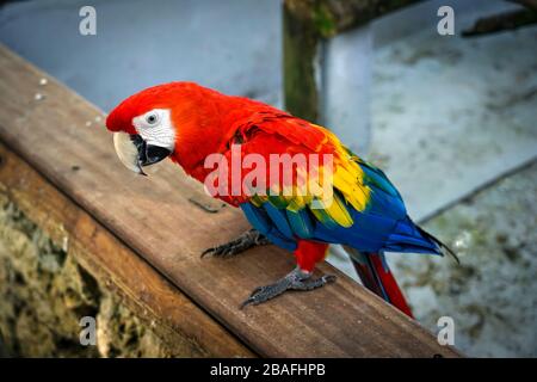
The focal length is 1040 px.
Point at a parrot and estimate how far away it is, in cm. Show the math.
Location: (272, 203)
Edges: (127, 98), (456, 258)
Apparent size = sqrt((456 - 127)^2 + (258 - 98)^2) = 366 px
Real size ≈ 40.0 cm
Distance = focal length * real size / apparent size = 1040 * 40.0 / 366 = 113.7 cm
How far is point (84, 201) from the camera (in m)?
1.240
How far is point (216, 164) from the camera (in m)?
1.139
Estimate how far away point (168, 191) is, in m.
1.262
